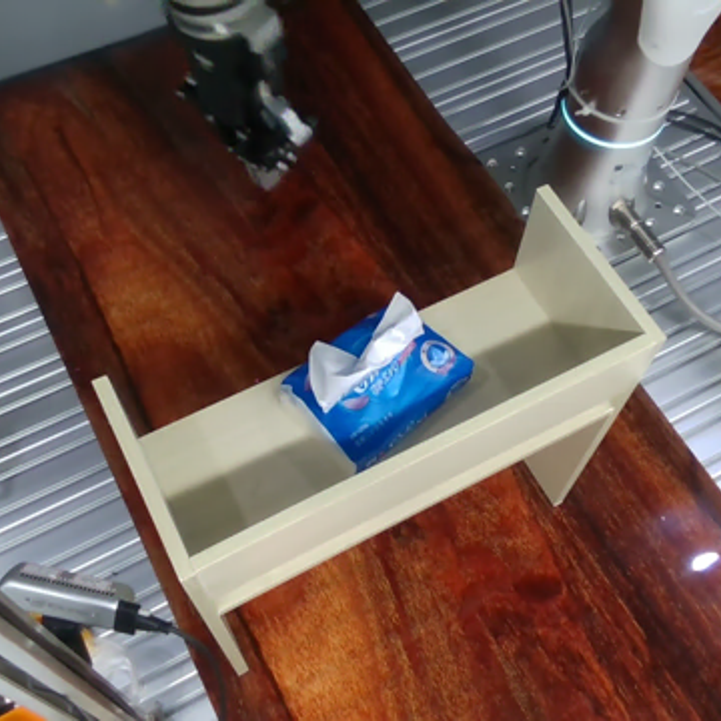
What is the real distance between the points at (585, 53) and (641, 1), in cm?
12.6
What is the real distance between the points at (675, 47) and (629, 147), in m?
0.151
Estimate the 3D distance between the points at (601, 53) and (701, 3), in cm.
11.8
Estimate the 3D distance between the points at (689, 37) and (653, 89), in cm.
7.1
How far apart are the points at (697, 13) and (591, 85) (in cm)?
14.3
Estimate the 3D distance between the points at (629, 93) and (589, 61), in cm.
5.6
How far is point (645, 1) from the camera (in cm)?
88.6
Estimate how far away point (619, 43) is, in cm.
95.9
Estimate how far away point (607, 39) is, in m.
0.971
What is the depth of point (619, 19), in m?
0.939
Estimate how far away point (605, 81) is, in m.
1.003
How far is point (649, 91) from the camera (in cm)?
99.9
